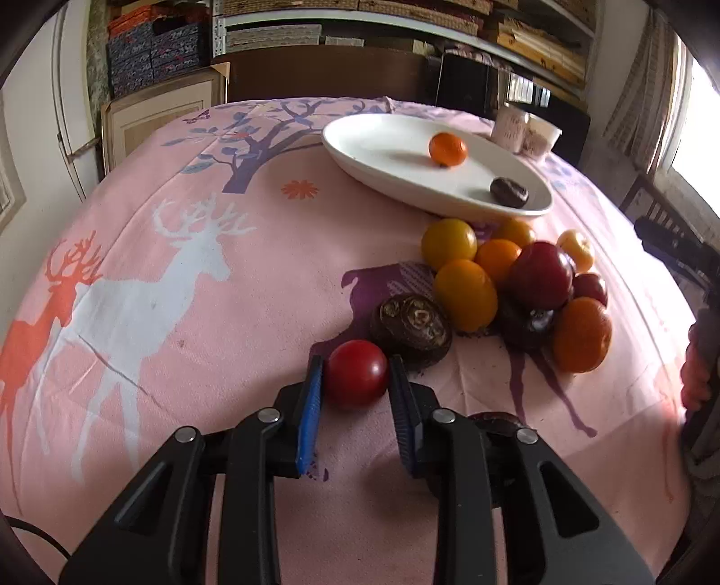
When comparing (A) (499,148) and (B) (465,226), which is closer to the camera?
(B) (465,226)

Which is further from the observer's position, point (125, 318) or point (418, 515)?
point (125, 318)

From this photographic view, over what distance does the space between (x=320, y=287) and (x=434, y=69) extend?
3.969 feet

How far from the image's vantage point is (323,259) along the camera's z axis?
0.576 ft

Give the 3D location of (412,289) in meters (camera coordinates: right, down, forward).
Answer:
(0.035, -0.005, 0.169)

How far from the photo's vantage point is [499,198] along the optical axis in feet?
0.763

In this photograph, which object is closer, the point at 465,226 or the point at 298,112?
the point at 465,226

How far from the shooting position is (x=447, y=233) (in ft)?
0.523

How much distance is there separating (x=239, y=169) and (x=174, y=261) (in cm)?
13.7

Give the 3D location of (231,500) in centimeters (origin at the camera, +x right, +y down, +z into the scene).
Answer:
(-2.7, 4.5, 4.4)

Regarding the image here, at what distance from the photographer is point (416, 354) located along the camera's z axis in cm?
12.1

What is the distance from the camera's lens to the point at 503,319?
5.62 inches

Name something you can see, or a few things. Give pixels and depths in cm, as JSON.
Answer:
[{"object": "dark brown round fruit", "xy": [411, 325], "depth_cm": 12.6}, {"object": "small red tomato", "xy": [357, 378], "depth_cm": 10.4}, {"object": "white plate", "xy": [360, 144], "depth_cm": 28.5}, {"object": "pink tablecloth", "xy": [224, 314], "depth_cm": 14.2}]

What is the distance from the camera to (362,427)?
0.372 ft

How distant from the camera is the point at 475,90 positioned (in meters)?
1.801

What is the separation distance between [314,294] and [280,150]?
0.714ft

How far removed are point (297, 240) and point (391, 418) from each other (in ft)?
0.420

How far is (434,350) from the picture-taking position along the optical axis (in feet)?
0.400
